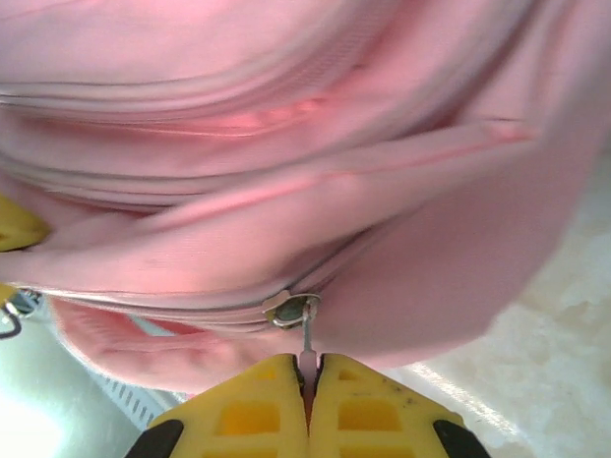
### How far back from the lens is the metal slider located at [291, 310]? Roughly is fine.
0.09m

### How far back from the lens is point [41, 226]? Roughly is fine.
0.14m

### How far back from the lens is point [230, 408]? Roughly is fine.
0.07m

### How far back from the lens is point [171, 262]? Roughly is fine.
0.09m

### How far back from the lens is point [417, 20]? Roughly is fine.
0.09m

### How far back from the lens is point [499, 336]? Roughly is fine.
0.23m

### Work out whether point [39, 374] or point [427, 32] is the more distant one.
point [39, 374]

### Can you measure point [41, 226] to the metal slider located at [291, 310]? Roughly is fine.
0.11m

